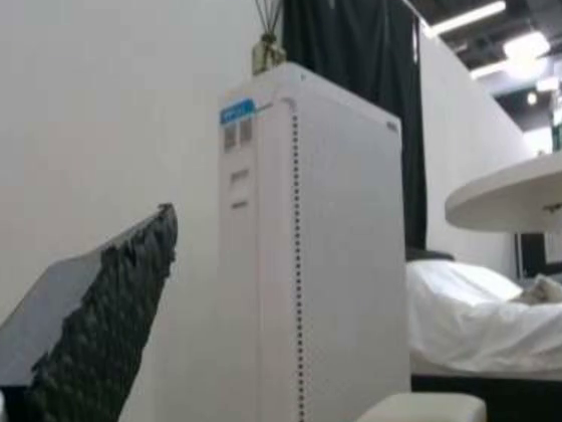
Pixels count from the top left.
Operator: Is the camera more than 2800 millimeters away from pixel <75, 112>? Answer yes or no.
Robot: No
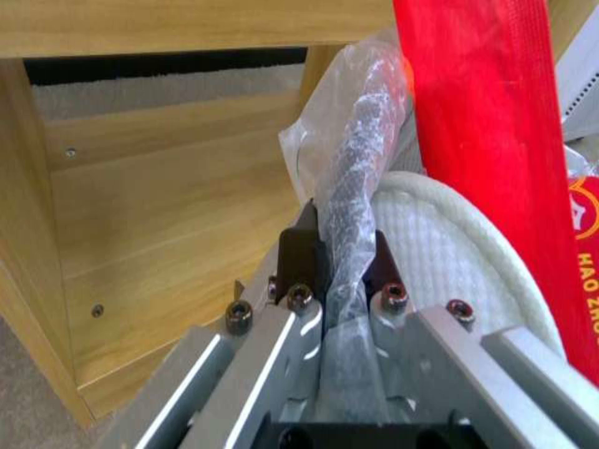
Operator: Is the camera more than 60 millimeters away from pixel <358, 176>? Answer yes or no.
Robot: Yes
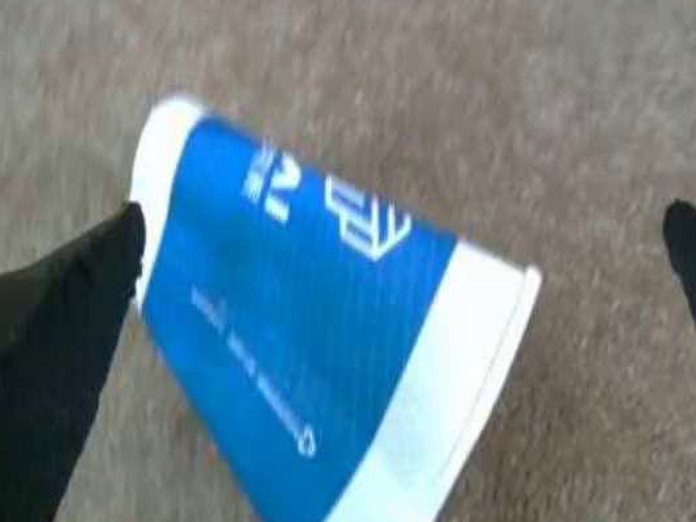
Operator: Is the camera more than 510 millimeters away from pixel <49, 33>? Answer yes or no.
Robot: No
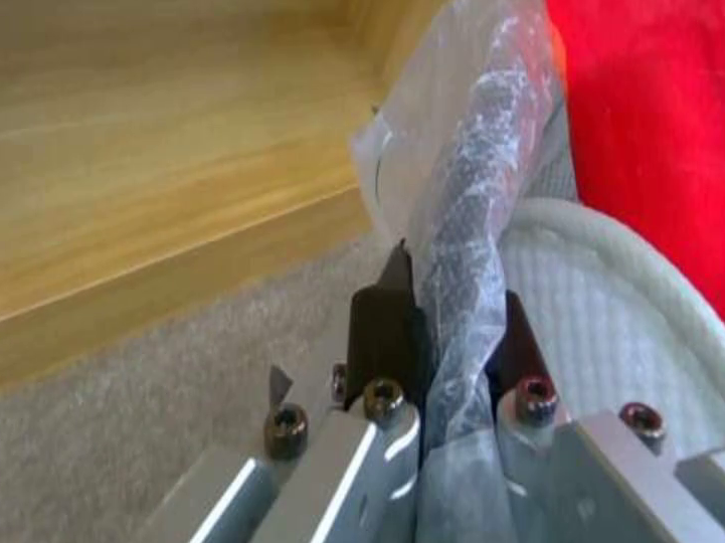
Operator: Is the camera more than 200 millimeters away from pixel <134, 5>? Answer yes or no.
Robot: Yes
